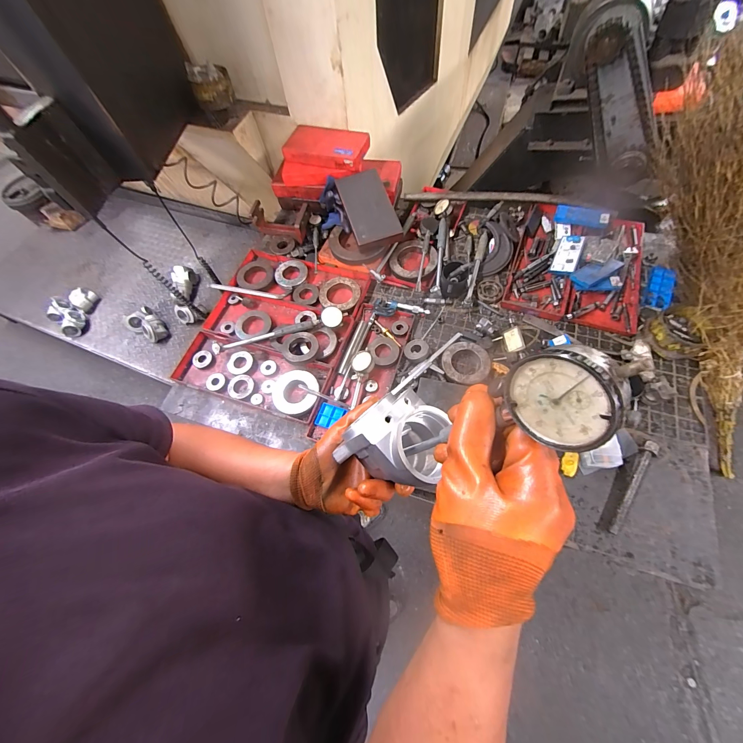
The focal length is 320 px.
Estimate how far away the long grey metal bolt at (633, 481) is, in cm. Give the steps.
Opposite edges: (653, 440), (607, 530)
True size ~ 20.2 cm
Size in the image = sqrt((653 - 607)**2 + (530 - 440)**2) = 101 px
Distance = focal length * true size / size in the image = 320 * 20.2 / 101 = 64.0 cm
